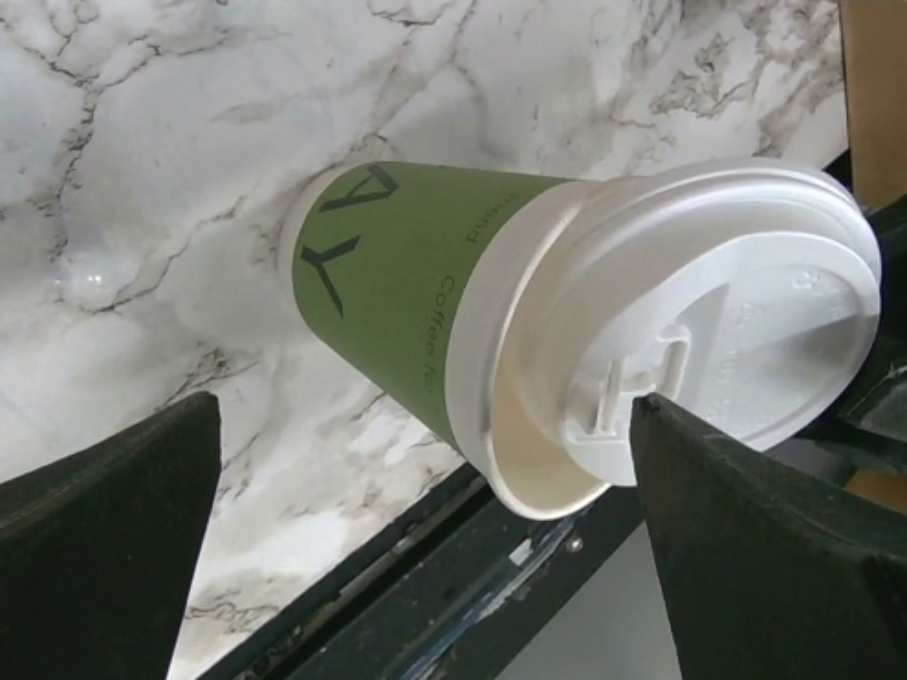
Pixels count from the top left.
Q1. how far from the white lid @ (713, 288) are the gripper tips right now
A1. 64 mm

